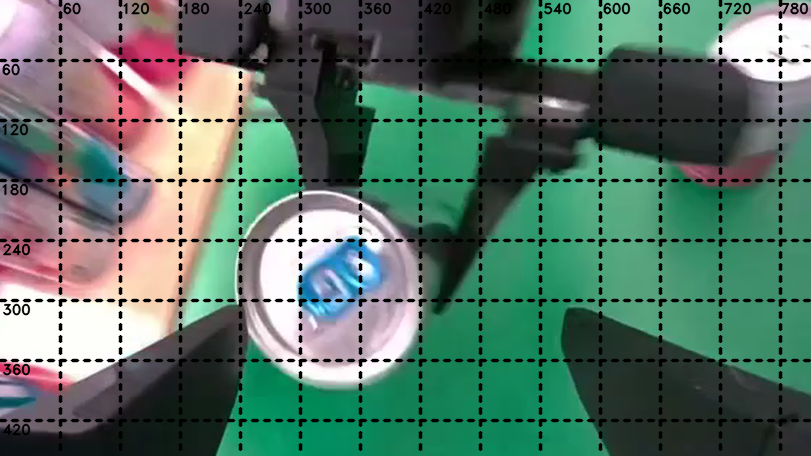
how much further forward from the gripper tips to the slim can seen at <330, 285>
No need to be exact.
around 2cm

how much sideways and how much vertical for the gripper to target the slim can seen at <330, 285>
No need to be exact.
left: 2cm / up: 0cm

